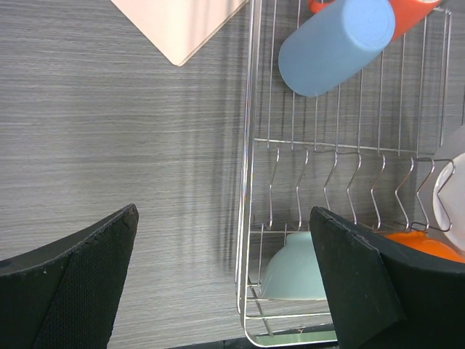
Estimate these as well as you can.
- How far away is the dish rack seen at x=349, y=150 from the hand's fingertips?
- ~11.3 inches
- Lateral offset, tool tip to the pale green bowl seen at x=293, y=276?
- 2.3 inches to the right
- How far is the orange-red mug seen at x=410, y=11 from me, looking through this camera?
- ~10.2 inches
- Left or right: which way must the jaws travel to line up with the orange-red mug seen at x=410, y=11?
- right
- The light-blue cup seen at x=344, y=36, left of the hand or right of it?
- right
- Along the line the hand is pointing, how far ahead of the fingertips does the light-blue cup seen at x=344, y=36 lie?
- ~6.1 inches
- Let me know the depth of the pale green bowl.
- ~10.2 inches
